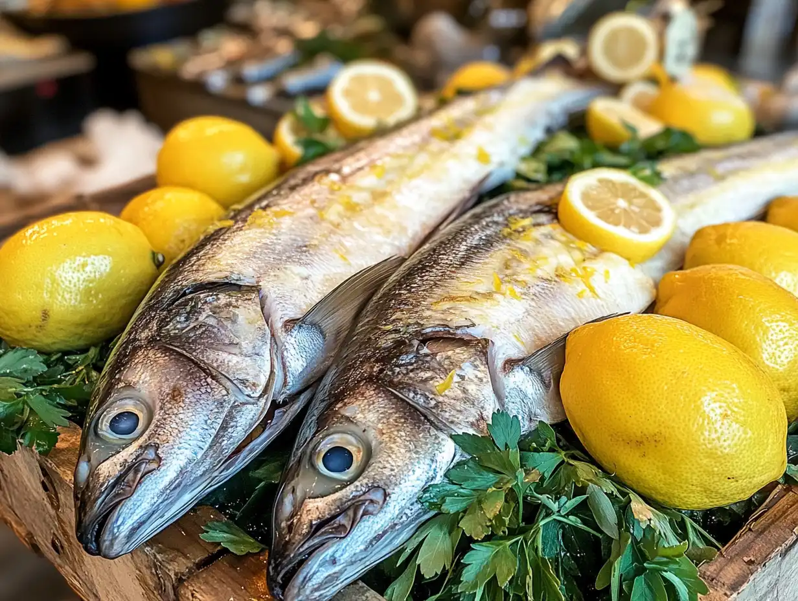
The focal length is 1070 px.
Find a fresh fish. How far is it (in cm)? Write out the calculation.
Position in the image: (278, 304)
Endpoints: (78, 504), (553, 76)
Size in pixels = √((553 − 78)² + (504 − 76)²) = 639 px
Actual size ≈ 27.3 cm
Depth = focal length × actual size ÷ size in pixels = 1070 × 27.3 ÷ 639 = 45.7 cm
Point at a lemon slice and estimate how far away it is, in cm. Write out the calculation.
Position in the image: (616, 213)
Endpoints: (563, 192), (670, 234)
Size in pixels = √((670 − 563)² + (234 − 192)²) = 115 px
Actual size ≈ 5.6 cm
Depth = focal length × actual size ÷ size in pixels = 1070 × 5.6 ÷ 115 = 52.1 cm
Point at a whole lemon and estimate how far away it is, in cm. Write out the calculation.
Position in the image: (673, 410)
Endpoints: (567, 348), (782, 473)
Size in pixels = √((782 − 567)² + (473 − 348)²) = 249 px
Actual size ≈ 9.5 cm
Depth = focal length × actual size ÷ size in pixels = 1070 × 9.5 ÷ 249 = 40.8 cm
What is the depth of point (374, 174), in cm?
55.0
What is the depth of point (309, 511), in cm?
38.7
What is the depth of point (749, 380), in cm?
40.8
